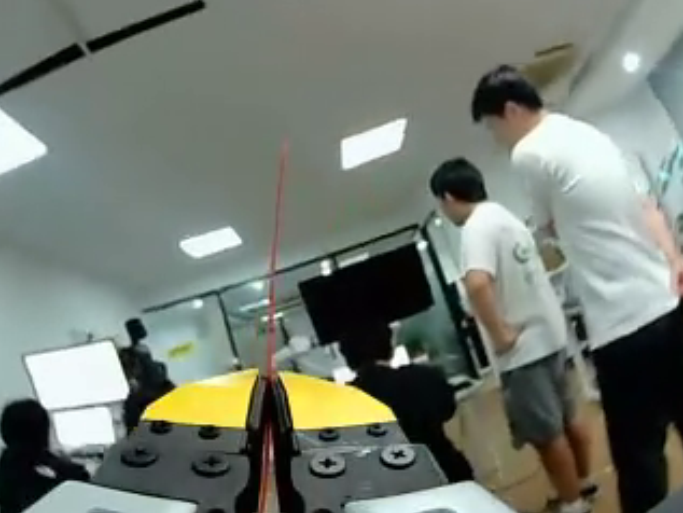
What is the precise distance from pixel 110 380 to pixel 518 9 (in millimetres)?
3371

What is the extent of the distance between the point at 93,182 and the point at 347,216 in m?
3.12

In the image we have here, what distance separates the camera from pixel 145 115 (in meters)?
2.33

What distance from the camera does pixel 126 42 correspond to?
1742 mm

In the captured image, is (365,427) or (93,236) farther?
(93,236)

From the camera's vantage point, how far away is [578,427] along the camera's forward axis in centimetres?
159.8

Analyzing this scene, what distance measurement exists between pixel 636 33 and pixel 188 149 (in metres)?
4.27

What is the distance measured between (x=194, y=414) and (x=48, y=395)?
107.53 inches

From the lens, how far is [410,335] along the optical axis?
546.9cm

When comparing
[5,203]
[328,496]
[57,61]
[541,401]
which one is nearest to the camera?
[328,496]

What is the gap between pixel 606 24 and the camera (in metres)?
3.10

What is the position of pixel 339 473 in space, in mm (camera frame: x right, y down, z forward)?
(1, 36, 69)

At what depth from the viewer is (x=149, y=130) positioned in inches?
97.60

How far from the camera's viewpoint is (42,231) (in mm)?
3209

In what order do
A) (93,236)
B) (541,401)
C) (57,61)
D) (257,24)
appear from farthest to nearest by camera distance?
1. (93,236)
2. (257,24)
3. (57,61)
4. (541,401)

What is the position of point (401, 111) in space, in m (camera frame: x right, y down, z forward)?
(0.489, -1.109, 3.386)

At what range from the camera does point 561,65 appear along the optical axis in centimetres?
353.2

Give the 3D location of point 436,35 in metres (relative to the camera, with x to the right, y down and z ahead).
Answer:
(0.637, -1.347, 2.569)

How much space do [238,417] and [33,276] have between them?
14.425 feet

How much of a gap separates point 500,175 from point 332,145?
2.28 meters

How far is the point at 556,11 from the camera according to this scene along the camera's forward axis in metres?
2.71

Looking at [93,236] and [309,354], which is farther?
[93,236]

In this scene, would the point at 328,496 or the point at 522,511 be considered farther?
the point at 522,511
